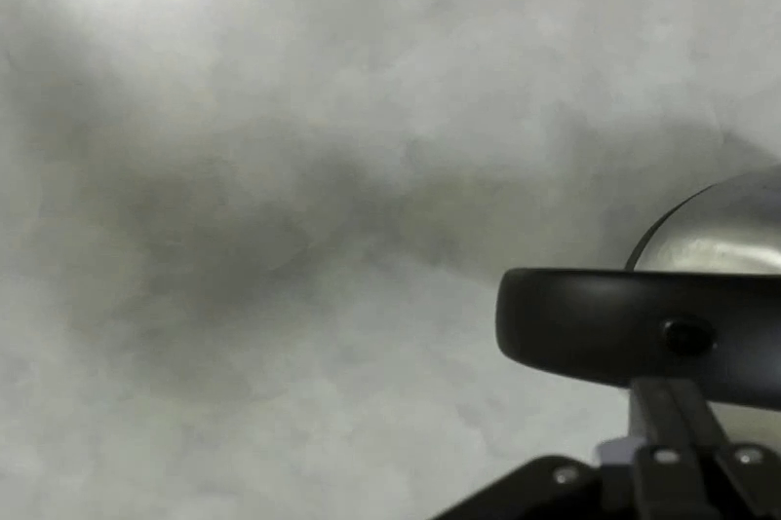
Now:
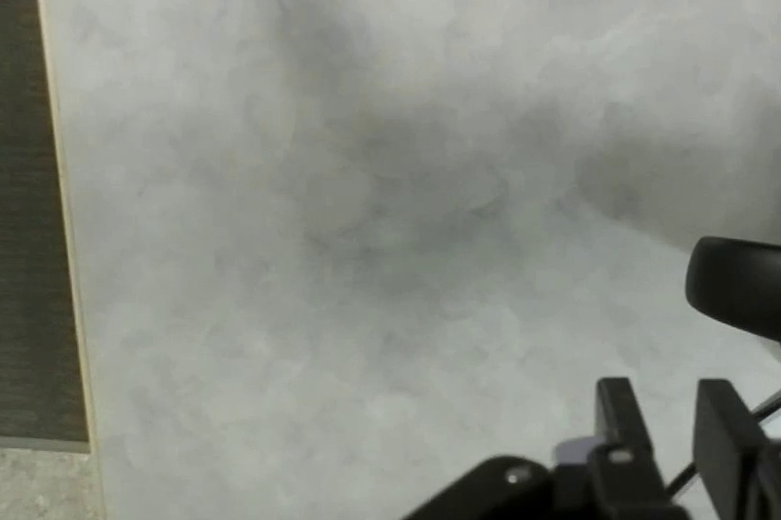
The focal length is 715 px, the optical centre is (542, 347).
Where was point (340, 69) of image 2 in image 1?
[90, 126]
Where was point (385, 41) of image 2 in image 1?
[141, 90]
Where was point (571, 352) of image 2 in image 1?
[406, 419]
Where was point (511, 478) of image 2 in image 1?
on the gripper
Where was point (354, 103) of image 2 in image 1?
[111, 164]
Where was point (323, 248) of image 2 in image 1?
[93, 337]
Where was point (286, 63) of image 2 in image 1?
[20, 124]
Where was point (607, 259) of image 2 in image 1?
[432, 310]
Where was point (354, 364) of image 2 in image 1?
[149, 469]
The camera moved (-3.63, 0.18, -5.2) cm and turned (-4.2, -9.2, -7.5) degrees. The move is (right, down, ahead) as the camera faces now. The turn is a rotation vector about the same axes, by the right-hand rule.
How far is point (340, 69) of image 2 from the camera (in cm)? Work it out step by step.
In image 1: (90, 126)
Lens distortion: small
Without the rotation = (90, 126) rotated by (4.2, 9.2, 7.5) degrees = (260, 40)
Shift in x = 260 - 340 = -80 px
Pixels from centre = 260 - 542 = -282 px
Depth = (focal length * move right - pixels from centre * move ahead) / shift = (715 * (-3.63) - (-282) * (-5.2)) / (-80) = (-2595.45 - 1466.4) / (-80) = -4061.85 / (-80) = 50.8 cm
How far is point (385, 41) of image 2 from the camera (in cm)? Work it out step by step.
In image 1: (141, 90)
Lens distortion: small
Without the rotation = (141, 90) rotated by (4.2, 9.2, 7.5) degrees = (308, 8)
Shift in x = 308 - 385 = -77 px
Pixels from centre = 308 - 542 = -234 px
Depth = (focal length * move right - pixels from centre * move ahead) / shift = (715 * (-3.63) - (-234) * (-5.2)) / (-77) = (-2595.45 - 1216.8) / (-77) = -3812.25 / (-77) = 49.5 cm
